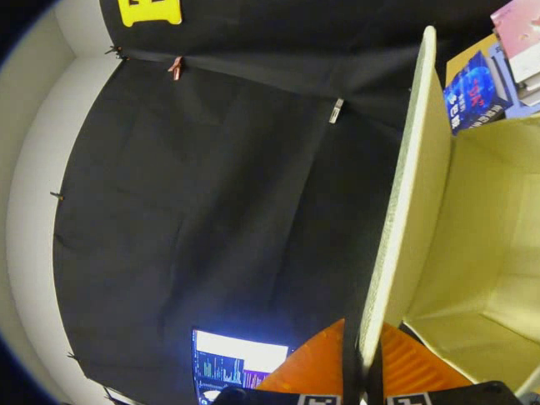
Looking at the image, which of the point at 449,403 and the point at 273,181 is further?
the point at 273,181

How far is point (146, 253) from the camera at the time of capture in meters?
0.944

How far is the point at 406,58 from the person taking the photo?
680mm

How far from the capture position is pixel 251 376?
77.7 centimetres

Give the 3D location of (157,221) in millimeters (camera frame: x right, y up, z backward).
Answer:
(-422, -72, -953)

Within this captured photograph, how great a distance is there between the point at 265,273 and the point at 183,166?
52.1 centimetres

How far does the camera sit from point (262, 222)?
3.061ft

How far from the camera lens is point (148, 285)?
0.934m

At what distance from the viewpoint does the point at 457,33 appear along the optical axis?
0.483 metres

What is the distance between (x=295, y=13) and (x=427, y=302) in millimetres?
858

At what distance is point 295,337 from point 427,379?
95.6cm

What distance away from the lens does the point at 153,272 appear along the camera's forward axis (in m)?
0.937

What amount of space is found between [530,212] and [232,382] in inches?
40.83

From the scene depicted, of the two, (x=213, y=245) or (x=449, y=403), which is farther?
(x=213, y=245)

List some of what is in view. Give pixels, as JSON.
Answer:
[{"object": "lid", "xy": [407, 200]}]

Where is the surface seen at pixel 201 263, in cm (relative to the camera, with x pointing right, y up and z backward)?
(-25.4, -23.7, -93.3)

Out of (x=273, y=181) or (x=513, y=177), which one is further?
(x=273, y=181)

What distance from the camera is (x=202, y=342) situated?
0.794 meters
